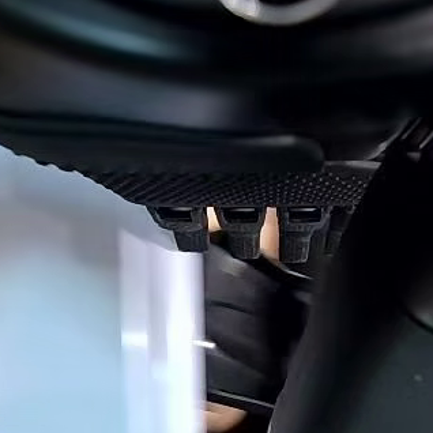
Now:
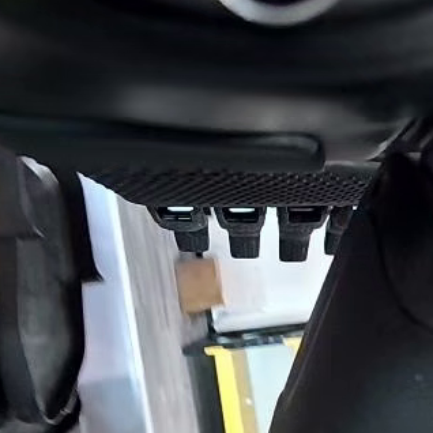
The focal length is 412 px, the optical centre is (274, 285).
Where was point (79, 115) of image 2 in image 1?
on the gripper
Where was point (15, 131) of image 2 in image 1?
on the gripper
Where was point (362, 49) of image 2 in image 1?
on the gripper
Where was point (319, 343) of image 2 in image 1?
on the gripper
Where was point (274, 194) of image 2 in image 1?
on the gripper
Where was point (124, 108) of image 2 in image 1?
on the gripper
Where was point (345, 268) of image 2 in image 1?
on the gripper
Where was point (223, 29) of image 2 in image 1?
on the gripper
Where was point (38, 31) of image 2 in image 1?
on the gripper
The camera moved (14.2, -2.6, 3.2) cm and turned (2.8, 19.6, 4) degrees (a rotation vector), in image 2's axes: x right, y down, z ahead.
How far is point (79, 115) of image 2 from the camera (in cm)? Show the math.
In image 1: it moves with the camera, so can't triangulate
Depth by eye ≈ 5.4 cm
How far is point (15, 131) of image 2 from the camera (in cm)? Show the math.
In image 1: it moves with the camera, so can't triangulate
Depth by eye ≈ 5.6 cm
